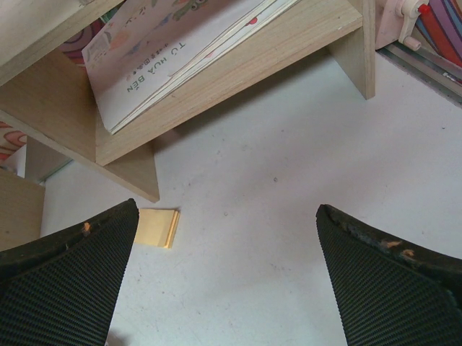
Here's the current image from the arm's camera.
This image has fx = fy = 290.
Please estimate the fingertips' distance from the bookshelf at (x=47, y=101). (Unit: m) Just the number. -> 0.255
Figure out the distance from the fingertips to the white booklet. (Unit: m) Just the number. -> 0.266
